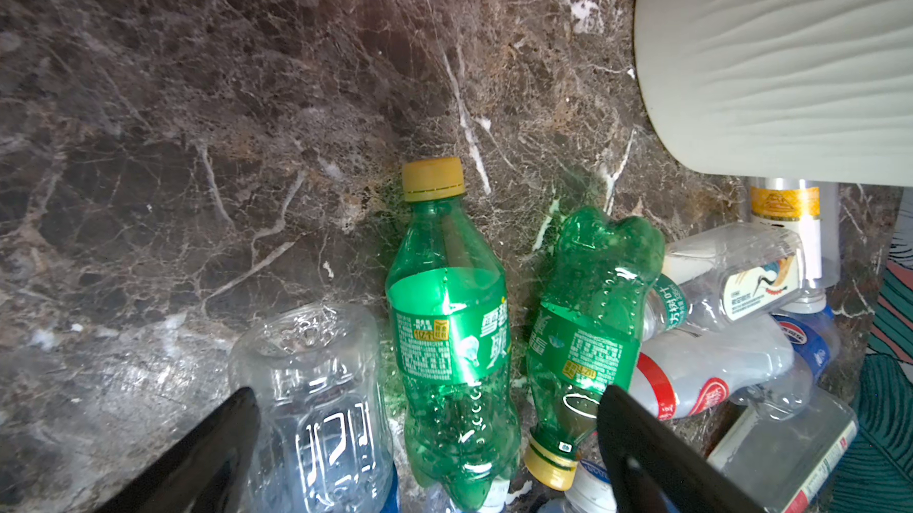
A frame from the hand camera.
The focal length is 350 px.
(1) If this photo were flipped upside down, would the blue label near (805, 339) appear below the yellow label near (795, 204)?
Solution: No
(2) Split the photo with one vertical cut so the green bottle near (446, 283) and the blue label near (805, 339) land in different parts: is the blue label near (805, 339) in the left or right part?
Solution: Right
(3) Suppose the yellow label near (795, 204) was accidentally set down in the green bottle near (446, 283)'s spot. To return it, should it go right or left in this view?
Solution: Right
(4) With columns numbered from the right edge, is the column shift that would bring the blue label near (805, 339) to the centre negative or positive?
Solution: Positive
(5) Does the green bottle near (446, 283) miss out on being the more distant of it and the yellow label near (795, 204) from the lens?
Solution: Yes
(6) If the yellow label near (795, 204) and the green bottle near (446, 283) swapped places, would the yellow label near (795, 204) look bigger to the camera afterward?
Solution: Yes
